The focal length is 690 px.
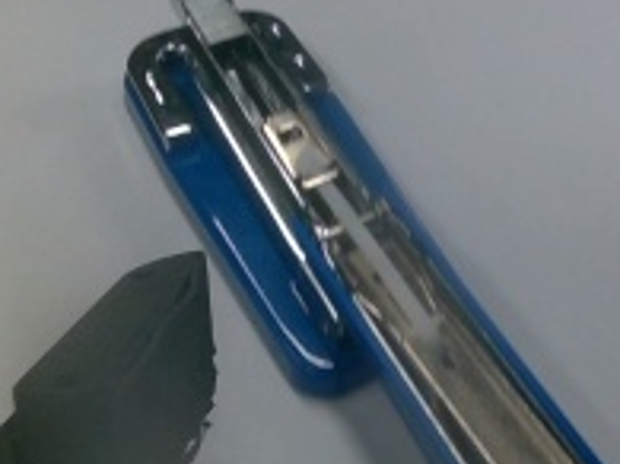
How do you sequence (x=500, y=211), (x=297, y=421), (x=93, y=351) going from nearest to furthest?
(x=93, y=351), (x=297, y=421), (x=500, y=211)

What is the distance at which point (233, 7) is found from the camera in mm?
204

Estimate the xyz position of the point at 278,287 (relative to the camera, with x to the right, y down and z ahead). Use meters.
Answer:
(-0.007, 0.014, 0.172)

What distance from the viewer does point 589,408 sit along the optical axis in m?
0.160

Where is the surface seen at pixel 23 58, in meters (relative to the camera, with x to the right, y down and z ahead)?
(-0.097, -0.059, 0.248)

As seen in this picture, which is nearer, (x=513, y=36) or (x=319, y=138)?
(x=319, y=138)

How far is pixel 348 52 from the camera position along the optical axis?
244 mm

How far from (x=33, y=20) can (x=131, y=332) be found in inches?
8.62

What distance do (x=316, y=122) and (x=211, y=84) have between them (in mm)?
37

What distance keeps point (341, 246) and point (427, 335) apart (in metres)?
0.029

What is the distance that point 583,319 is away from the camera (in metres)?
0.175

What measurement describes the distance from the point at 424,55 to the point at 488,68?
2.3 centimetres

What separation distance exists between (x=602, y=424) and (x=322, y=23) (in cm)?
16.8

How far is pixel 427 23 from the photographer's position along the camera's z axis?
0.827 feet

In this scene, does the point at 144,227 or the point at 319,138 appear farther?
the point at 144,227

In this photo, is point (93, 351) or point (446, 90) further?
point (446, 90)

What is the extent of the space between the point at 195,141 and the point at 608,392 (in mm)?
130

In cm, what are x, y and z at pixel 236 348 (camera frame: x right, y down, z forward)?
(-1.8, 2.9, 17.6)

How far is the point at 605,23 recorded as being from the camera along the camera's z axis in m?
0.249

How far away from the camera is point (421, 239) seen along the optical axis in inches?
6.07

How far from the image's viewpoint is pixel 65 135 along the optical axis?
0.737 feet

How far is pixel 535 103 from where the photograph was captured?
0.224 m

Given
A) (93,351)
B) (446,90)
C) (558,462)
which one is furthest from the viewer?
(446,90)
